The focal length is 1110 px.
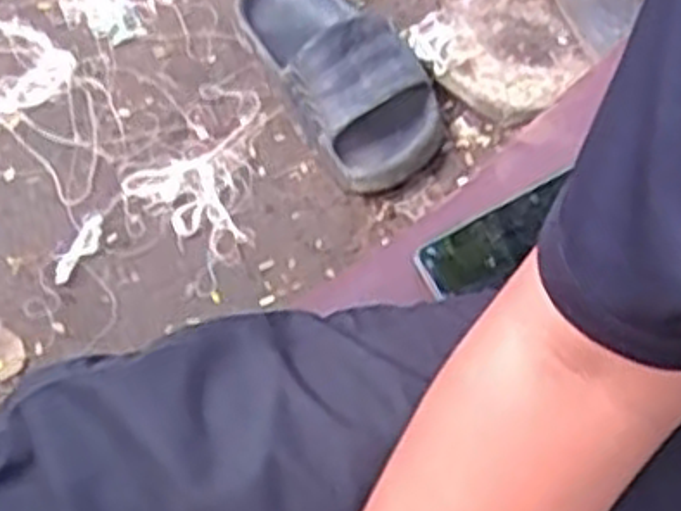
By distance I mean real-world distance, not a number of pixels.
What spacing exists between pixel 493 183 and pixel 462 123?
18.3 cm

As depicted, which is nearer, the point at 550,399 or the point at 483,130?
the point at 550,399

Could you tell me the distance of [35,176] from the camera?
0.914 meters

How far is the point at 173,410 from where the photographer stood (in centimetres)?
51.3

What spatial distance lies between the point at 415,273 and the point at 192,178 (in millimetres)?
261

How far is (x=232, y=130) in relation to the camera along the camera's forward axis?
93.1cm

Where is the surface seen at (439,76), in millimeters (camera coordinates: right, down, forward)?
(82, -148, 905)

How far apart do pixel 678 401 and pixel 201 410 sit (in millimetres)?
211

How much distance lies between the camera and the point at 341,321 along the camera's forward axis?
1.847 feet

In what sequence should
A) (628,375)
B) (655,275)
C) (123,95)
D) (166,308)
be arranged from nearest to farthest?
(655,275) < (628,375) < (166,308) < (123,95)

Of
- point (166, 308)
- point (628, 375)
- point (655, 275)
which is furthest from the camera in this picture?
point (166, 308)

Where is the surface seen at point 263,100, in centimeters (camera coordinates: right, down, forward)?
(-6.5, -13.2, 93.9)

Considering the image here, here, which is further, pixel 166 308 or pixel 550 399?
pixel 166 308

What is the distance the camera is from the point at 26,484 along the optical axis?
1.773ft

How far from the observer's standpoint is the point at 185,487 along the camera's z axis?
49.8 cm

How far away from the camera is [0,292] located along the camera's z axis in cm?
84.9

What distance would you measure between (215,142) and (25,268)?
0.184m

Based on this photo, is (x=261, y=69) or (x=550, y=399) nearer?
(x=550, y=399)

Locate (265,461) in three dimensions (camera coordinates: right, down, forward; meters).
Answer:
(-0.033, 0.091, 0.496)

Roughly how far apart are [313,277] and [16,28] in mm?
419

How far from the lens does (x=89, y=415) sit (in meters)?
0.524

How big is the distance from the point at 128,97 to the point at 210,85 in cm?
7.1

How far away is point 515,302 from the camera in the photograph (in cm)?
44.4
